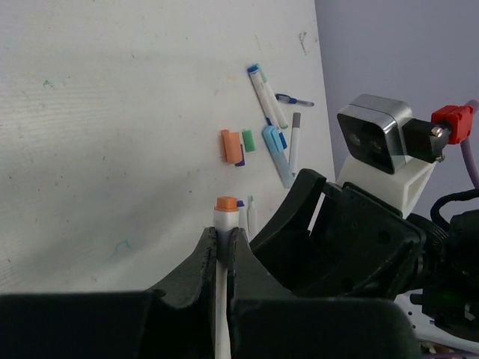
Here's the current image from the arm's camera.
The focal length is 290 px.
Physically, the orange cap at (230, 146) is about 0.041 m in length.
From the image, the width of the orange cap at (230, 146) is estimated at 0.026 m.
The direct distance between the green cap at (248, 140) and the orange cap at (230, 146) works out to 0.052 m.
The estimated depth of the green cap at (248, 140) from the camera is 0.418 m.
